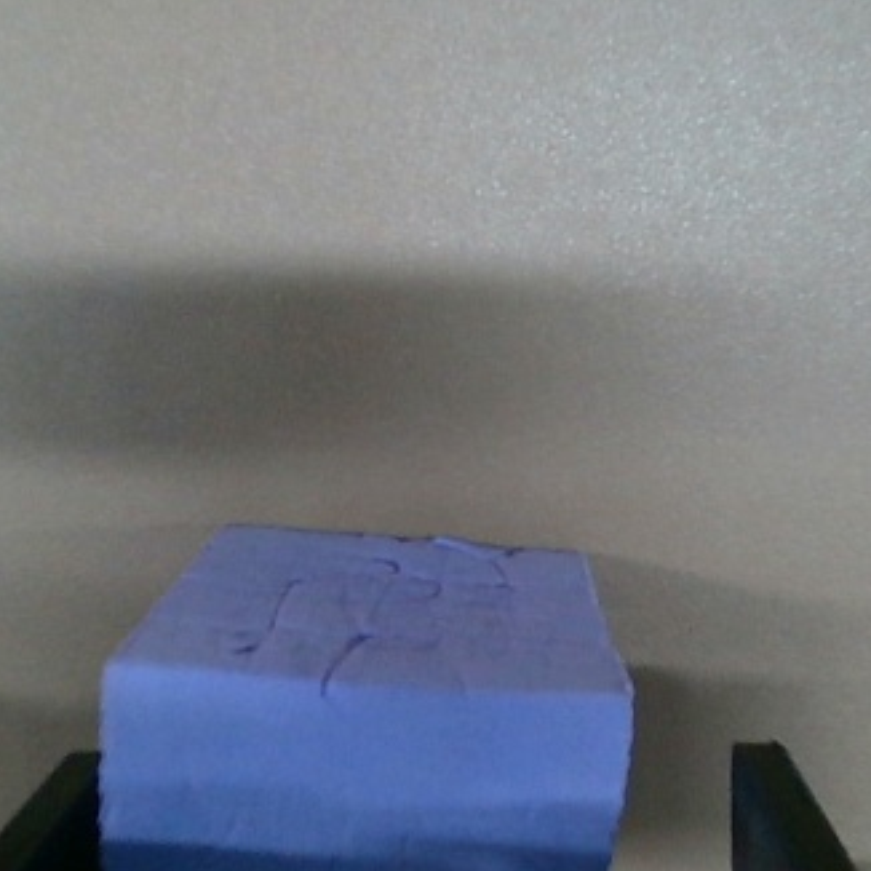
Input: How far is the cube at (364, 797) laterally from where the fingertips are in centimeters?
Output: The left/right displacement of the cube at (364, 797) relative to the tool tip is 0.5cm to the left.
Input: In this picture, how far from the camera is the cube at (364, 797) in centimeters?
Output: In camera coordinates, the cube at (364, 797) has a depth of 11.6cm.
